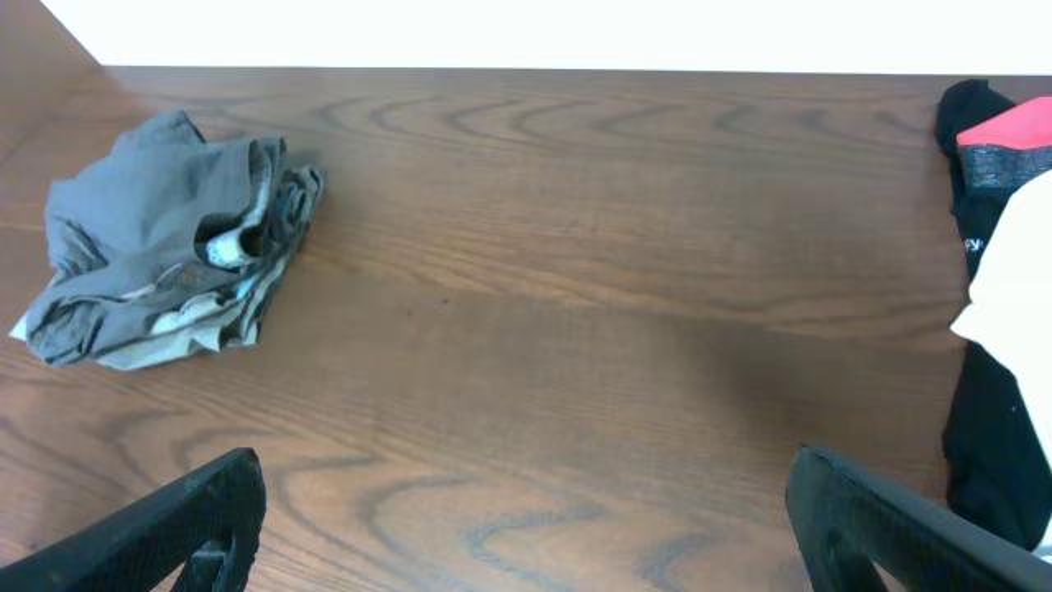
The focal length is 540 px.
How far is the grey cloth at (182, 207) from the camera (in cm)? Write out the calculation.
Physical size ≈ 28.1 cm
Endpoints: (51, 281), (284, 150)
Size in the image = √((284 − 51)² + (281 − 150)²) = 267 px
Depth = focal length × physical size ÷ size in the image = 540 × 28.1 ÷ 267 = 56.8 cm
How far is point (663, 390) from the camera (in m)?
0.46
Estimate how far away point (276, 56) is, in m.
0.82
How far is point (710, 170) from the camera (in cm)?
57.3
